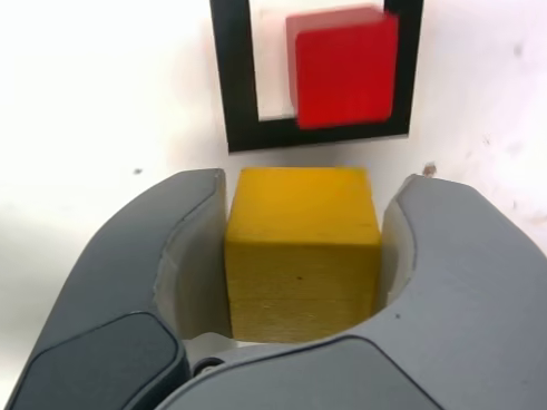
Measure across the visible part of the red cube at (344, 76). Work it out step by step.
True size ≈ 5.2 cm
Endpoints: (340, 8), (348, 123)
Size in pixels = sqrt((348 - 340)^2 + (123 - 8)^2) = 115 px
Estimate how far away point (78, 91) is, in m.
0.222
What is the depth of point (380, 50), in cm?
17.2
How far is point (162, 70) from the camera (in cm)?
21.6
